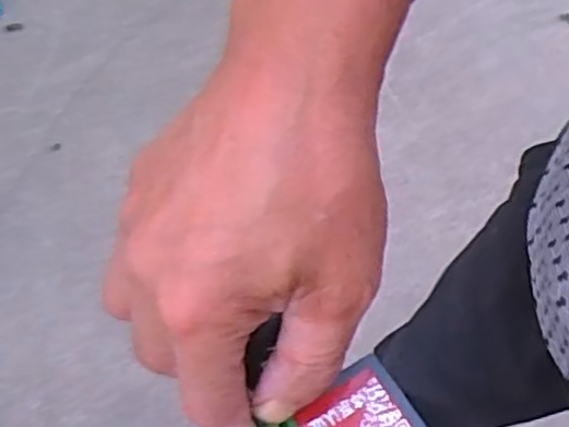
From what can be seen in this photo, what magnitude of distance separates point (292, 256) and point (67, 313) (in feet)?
3.626

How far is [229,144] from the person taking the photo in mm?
225

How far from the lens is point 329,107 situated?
22.0 centimetres

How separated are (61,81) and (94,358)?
2.017 feet

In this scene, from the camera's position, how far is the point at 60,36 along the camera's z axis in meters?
1.551

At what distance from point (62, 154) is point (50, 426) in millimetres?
529

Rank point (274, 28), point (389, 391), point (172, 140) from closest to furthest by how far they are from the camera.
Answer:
point (274, 28) → point (172, 140) → point (389, 391)

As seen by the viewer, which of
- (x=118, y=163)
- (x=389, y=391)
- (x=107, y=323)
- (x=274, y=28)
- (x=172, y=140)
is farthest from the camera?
(x=118, y=163)

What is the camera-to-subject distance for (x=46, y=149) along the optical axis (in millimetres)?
1417

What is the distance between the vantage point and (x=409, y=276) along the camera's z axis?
132.6 centimetres

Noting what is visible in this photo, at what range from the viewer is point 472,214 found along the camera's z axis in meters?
1.385

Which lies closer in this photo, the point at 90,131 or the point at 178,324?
the point at 178,324

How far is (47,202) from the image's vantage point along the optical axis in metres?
1.354

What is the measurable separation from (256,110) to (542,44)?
158.4 centimetres

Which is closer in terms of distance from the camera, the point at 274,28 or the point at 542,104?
the point at 274,28

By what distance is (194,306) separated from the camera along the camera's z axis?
0.226 m

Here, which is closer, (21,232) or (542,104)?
(21,232)

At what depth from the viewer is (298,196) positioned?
221mm

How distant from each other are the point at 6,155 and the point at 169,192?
1273 millimetres

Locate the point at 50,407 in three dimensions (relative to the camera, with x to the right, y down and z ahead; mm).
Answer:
(-384, 319, 1176)

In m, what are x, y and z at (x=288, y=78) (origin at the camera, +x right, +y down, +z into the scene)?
(0.001, -0.042, 0.217)

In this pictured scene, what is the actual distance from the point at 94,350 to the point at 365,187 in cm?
108.6

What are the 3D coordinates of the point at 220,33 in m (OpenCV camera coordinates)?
(-0.146, -0.409, 1.603)
